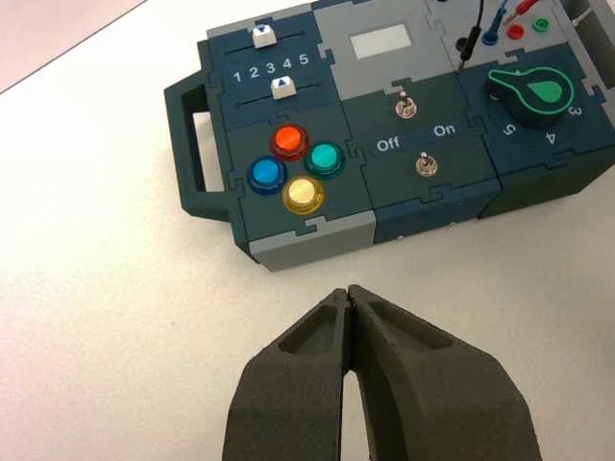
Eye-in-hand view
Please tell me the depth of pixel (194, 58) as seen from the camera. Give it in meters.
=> The depth is 0.467 meters.
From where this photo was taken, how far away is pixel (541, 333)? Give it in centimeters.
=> It's roughly 35.7 centimeters from the lens.
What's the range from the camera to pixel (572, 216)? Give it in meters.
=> The camera is 0.382 meters from pixel (572, 216).
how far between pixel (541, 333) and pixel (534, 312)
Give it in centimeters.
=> Around 1.9 centimeters, point to point.
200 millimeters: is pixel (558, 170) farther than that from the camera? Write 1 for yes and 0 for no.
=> 1
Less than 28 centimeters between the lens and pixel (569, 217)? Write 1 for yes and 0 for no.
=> 0
